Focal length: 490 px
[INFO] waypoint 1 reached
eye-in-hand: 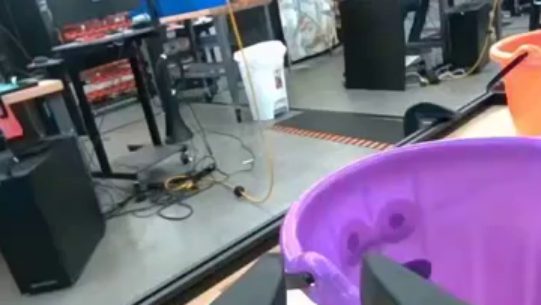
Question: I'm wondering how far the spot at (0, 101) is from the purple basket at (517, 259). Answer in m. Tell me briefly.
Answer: ~2.64 metres

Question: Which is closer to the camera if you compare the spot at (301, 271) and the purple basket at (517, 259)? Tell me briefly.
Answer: The nearer one is the spot at (301, 271).

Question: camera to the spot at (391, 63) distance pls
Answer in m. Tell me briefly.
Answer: The camera is 4.39 metres from the spot at (391, 63).

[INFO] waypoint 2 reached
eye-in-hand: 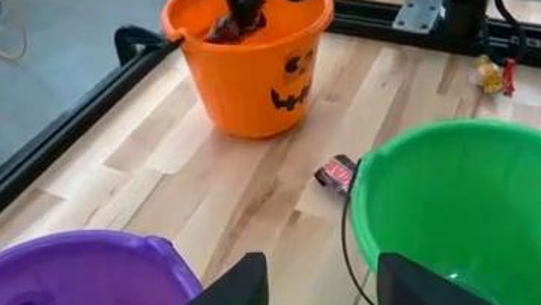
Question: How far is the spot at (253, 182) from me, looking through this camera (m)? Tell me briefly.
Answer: It's roughly 0.49 metres from the lens.

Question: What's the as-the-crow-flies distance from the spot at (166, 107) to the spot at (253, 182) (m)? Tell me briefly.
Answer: About 0.17 metres apart.

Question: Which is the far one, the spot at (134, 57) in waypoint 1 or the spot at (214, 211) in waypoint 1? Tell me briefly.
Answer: The spot at (134, 57) in waypoint 1 is further.

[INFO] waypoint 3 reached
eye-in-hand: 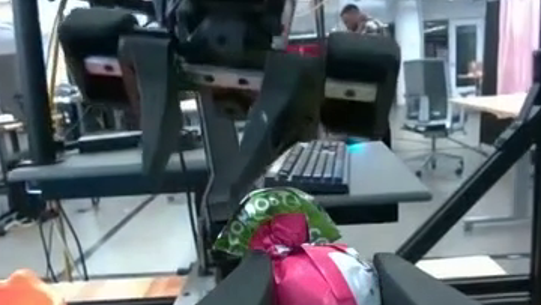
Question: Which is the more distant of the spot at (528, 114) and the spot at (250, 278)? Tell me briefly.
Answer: The spot at (528, 114).

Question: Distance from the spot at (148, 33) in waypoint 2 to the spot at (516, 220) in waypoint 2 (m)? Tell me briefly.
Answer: ~0.51 metres

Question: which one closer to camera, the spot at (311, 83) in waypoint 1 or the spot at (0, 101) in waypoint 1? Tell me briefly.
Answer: Pretty sure it's the spot at (0, 101) in waypoint 1.

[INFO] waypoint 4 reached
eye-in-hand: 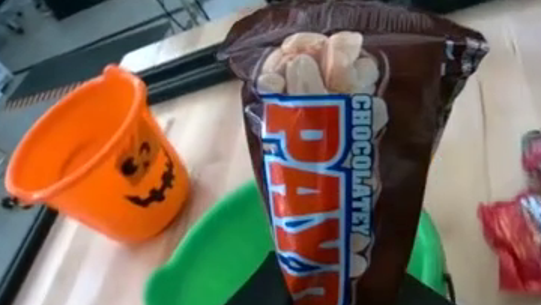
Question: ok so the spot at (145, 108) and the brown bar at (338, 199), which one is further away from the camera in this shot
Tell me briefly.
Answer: The spot at (145, 108) is farther.

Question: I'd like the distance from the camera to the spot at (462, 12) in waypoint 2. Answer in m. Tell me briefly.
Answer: About 0.61 metres from the camera.

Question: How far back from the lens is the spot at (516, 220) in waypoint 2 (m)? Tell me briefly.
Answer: It's 0.35 metres away.

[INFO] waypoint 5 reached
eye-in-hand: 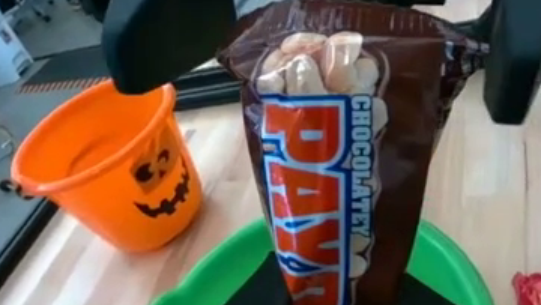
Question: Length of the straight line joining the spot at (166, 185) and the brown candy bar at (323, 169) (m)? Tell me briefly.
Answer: About 0.40 metres apart.

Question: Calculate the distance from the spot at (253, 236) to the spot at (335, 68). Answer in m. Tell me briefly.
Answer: Around 0.22 metres.

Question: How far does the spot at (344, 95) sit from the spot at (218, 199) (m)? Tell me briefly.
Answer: It's about 0.46 metres.

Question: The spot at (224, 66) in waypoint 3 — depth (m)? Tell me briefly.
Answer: The camera is 0.27 metres from the spot at (224, 66) in waypoint 3.

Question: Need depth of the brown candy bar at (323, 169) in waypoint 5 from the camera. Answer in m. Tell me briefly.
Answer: Its depth is about 0.07 metres.

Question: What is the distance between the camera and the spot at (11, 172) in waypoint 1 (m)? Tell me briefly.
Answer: Roughly 2.11 metres.

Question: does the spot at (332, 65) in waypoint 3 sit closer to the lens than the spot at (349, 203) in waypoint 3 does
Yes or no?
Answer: yes

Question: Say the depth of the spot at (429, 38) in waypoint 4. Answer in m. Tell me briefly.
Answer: 0.07 metres.

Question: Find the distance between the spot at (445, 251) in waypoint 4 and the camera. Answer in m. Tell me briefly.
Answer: Roughly 0.36 metres from the viewpoint.

